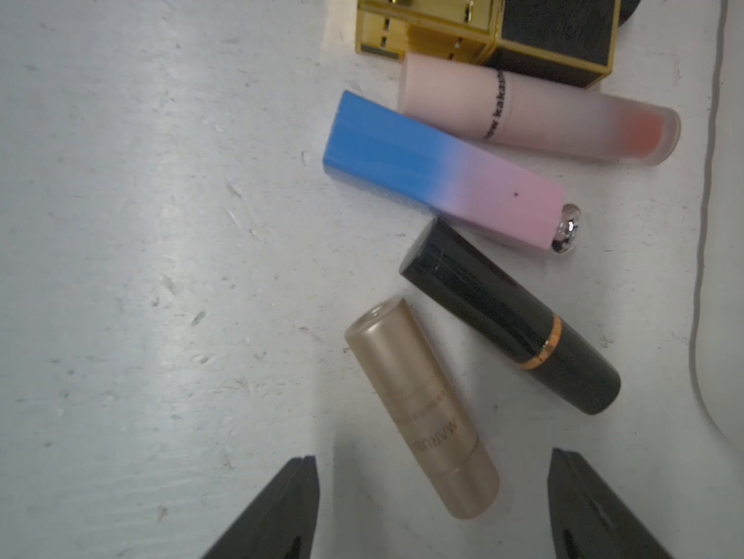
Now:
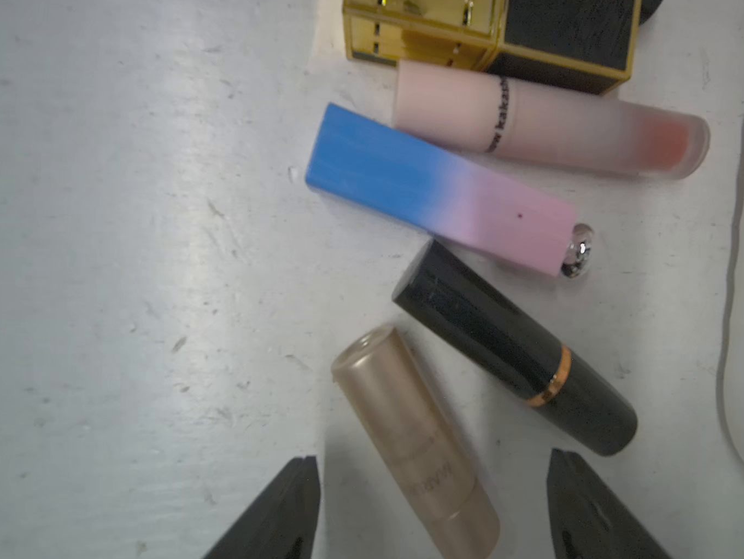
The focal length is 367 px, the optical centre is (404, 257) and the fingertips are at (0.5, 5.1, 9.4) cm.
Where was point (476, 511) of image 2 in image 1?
[478, 466]
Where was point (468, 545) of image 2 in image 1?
[470, 496]
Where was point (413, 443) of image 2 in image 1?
[420, 402]
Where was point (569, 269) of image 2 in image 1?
[558, 245]
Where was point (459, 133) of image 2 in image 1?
[460, 121]
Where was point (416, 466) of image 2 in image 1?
[423, 423]
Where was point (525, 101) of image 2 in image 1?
[520, 92]
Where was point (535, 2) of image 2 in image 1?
[529, 3]
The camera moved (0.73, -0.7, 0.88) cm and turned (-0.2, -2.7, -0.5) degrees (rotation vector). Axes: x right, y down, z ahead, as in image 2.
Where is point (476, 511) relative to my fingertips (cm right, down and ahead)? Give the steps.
Match in image 1: (478, 466)
Lens distortion: small
Corrected for the turn = (478, 466) rotated by (0.2, 2.7, 0.5) degrees = (494, 467)
Parallax in y = 467 - 511 = -44 px
Pixels from centre = 467 - 257 = 210 px
Depth = (focal length * move down - pixels from centre * move ahead) / parallax = (367 * (-0.7) - 210 * 0.88) / (-44) = (-256.9 - 184.8) / (-44) = -441.7 / (-44) = 10.0 cm
Right of the camera ~ 2.0 cm
Down from the camera ~ 6.4 cm
From the fingertips = (right, down, depth) - fingertips = (2.0, 6.4, 10.0) - (0.5, 5.1, 9.4) = (1.5, 1.3, 0.6) cm
Between the fingers? maybe
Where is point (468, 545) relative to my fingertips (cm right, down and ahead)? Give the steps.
Match in image 1: (470, 496)
Lens distortion: small
Corrected for the turn = (470, 496) rotated by (0.2, 2.7, 0.5) degrees = (486, 497)
Parallax in y = 497 - 545 = -48 px
Pixels from centre = 497 - 257 = 240 px
Depth = (focal length * move down - pixels from centre * move ahead) / parallax = (367 * (-0.7) - 240 * 0.88) / (-48) = (-256.9 - 211.2) / (-48) = -468.1 / (-48) = 9.8 cm
Right of the camera ~ 1.7 cm
Down from the camera ~ 7.1 cm
From the fingertips = (right, down, depth) - fingertips = (1.7, 7.1, 9.8) - (0.5, 5.1, 9.4) = (1.2, 2.0, 0.4) cm
Between the fingers? no
